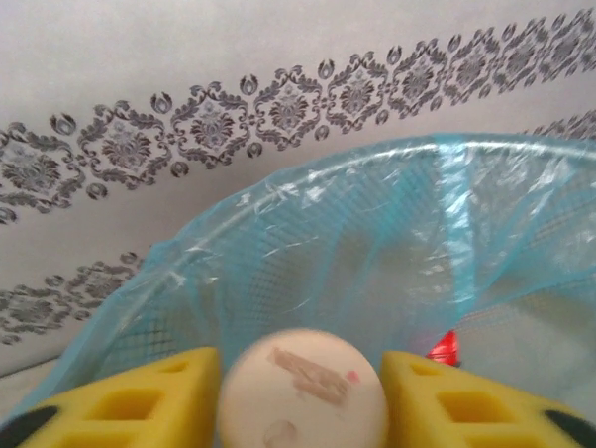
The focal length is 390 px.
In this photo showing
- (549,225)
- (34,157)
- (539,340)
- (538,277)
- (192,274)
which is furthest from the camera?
(34,157)

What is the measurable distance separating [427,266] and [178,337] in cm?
11.6

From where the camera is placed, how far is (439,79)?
34.1 centimetres

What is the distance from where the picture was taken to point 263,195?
12.8cm

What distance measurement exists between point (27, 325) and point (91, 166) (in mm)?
178

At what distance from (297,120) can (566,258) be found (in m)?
0.21

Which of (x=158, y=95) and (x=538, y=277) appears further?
(x=158, y=95)

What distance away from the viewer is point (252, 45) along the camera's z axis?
25.1 centimetres

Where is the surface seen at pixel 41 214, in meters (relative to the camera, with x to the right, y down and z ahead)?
(-0.180, -0.007, 0.269)

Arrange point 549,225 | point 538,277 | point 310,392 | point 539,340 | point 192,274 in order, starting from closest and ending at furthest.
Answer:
1. point 310,392
2. point 192,274
3. point 549,225
4. point 538,277
5. point 539,340

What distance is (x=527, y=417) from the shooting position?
0.204ft

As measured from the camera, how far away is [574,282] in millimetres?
176

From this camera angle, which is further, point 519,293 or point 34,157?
point 34,157

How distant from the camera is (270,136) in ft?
1.01

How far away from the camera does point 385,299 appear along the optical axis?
0.631 ft

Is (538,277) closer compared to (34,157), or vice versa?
(538,277)

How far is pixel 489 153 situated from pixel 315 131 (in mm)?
192

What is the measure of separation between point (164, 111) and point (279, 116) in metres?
0.09

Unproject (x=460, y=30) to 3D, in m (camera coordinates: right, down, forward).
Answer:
(0.131, -0.156, 0.313)

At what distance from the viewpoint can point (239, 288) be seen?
0.14 metres

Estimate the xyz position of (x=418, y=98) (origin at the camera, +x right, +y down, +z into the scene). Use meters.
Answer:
(0.107, -0.111, 0.347)

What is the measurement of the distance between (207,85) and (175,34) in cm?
3.8

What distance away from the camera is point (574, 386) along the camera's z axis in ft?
0.68
